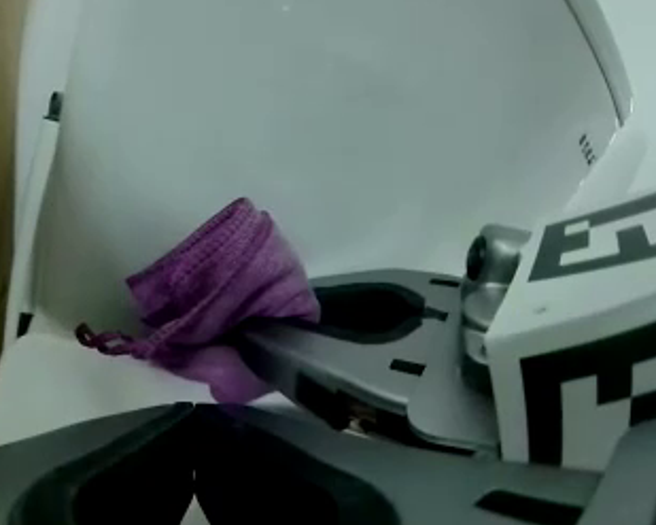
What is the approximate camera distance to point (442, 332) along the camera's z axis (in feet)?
0.433

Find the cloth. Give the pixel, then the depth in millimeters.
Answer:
[219,298], 136 millimeters

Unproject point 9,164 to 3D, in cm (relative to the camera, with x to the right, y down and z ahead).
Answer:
(-33.3, -11.0, 22.1)

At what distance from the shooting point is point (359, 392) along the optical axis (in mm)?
112

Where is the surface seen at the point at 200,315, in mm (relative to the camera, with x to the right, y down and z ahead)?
(-55, 25, 135)

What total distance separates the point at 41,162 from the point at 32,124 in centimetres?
4.5

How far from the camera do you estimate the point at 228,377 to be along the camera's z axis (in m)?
0.155

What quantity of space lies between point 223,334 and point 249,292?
0.027 metres

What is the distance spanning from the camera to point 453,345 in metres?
0.125

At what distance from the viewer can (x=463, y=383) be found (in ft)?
0.364

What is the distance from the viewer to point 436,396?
107 millimetres

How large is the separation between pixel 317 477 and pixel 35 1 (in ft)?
1.282

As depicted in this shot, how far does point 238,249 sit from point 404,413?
0.089 meters

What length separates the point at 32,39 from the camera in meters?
0.175

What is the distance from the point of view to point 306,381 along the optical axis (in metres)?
0.125
